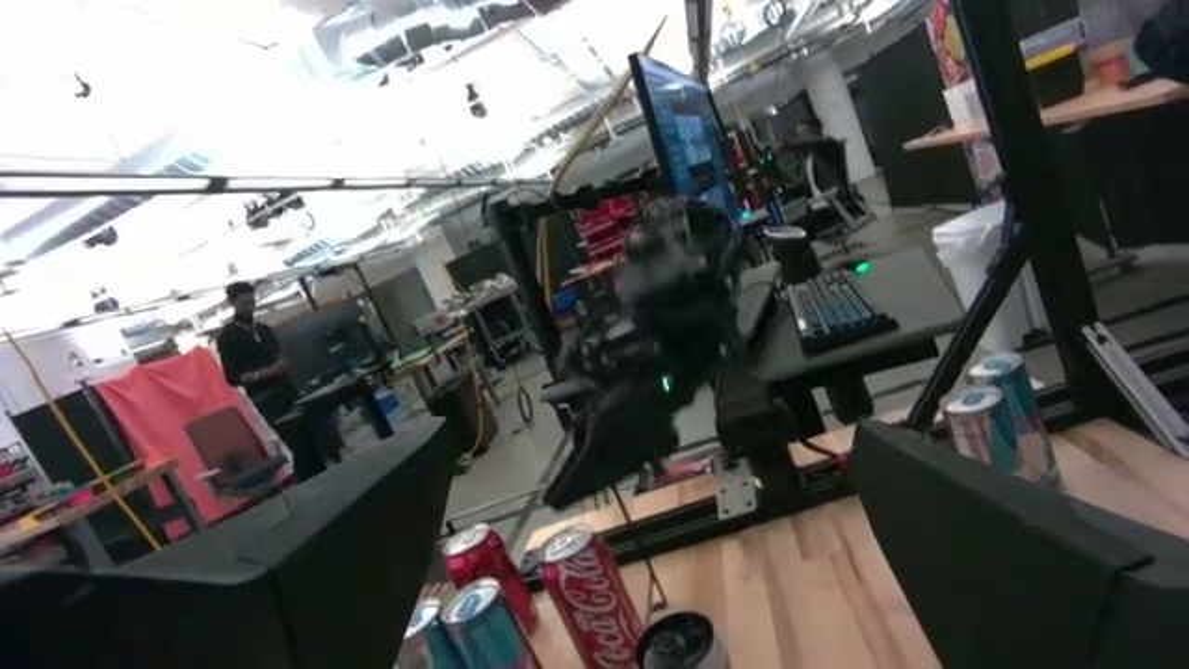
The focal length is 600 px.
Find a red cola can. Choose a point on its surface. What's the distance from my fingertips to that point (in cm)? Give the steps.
Where the fingertips would meet: pixel (655, 445), depth ≈ 11.0 cm
Red cola can: pixel (580, 569), depth ≈ 52.4 cm
Forward = object depth - fingertip depth = 52.4 - 11.0 = 41.4 cm
Right of the fingertips ≈ -2.7 cm
Down from the fingertips ≈ 18.1 cm
Straight-line distance = sqrt(forward^2 + right^2 + down^2) = sqrt(41.4^2 + (-2.7)^2 + 18.1^2) = 45.3 cm
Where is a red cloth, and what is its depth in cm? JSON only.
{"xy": [171, 391], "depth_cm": 438.6}
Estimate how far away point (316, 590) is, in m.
0.064
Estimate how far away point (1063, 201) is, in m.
0.607
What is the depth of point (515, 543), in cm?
290.3
